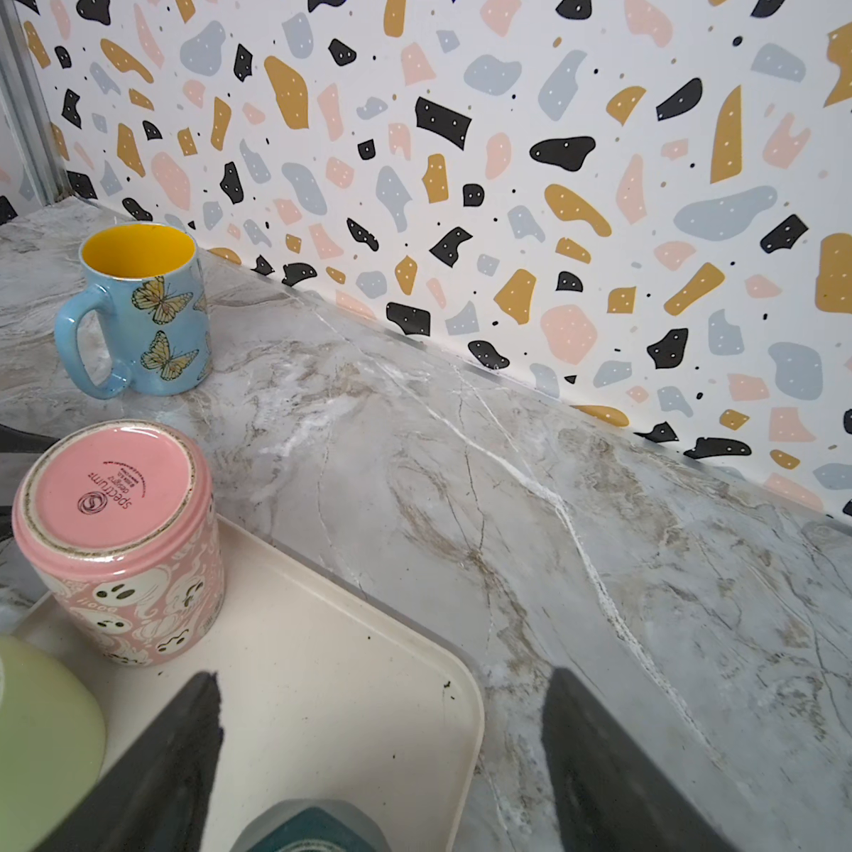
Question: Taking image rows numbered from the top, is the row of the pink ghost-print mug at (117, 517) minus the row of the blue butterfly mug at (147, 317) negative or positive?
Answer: Positive

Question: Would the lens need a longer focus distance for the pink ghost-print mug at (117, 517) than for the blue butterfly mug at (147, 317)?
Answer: No

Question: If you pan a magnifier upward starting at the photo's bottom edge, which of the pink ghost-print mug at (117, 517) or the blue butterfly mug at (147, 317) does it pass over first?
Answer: The pink ghost-print mug

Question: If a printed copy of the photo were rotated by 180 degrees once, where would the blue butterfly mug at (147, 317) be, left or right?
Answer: Right

